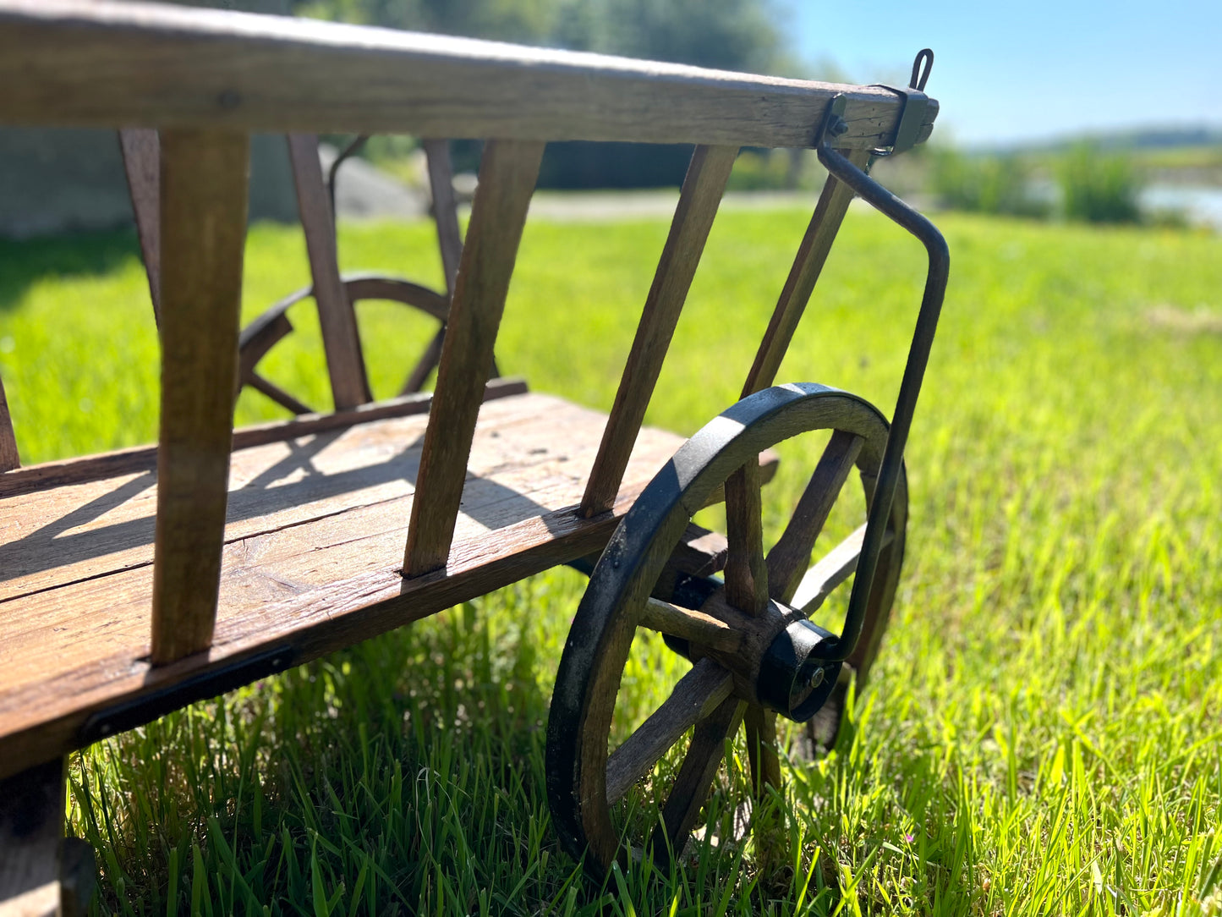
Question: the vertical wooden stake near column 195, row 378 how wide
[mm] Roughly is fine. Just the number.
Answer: 37

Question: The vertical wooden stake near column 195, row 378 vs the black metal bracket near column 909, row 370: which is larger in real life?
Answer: black metal bracket

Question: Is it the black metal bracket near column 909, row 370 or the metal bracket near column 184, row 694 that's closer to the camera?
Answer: metal bracket

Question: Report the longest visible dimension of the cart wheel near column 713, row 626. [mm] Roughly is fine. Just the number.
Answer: 392

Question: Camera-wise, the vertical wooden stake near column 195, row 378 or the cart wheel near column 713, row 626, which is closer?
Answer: vertical wooden stake

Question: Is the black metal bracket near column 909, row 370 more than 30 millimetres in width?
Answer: No.

